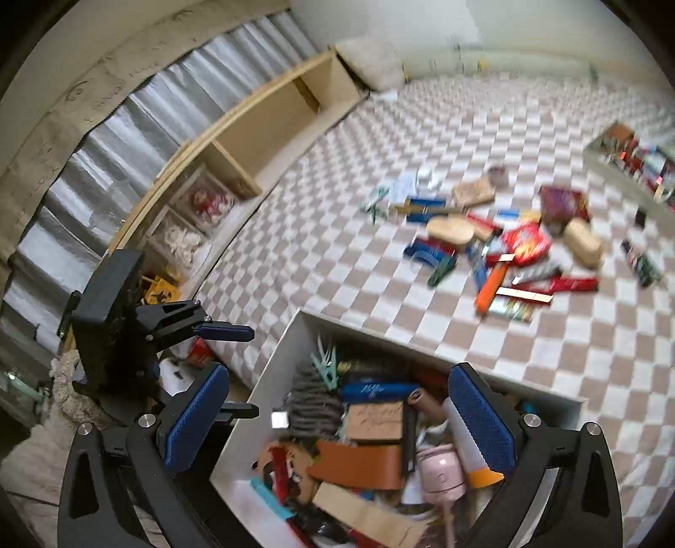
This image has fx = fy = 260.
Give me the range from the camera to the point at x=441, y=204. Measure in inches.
The depth is 17.6 in.
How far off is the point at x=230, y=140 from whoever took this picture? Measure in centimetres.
I'd say 84.5 cm.
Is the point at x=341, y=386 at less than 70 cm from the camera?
yes
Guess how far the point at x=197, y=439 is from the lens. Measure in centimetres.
7.4 cm.
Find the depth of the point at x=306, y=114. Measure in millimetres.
Roughly 1067 mm from the viewpoint.
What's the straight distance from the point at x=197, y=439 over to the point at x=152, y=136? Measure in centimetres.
Estimated: 108.4 cm.
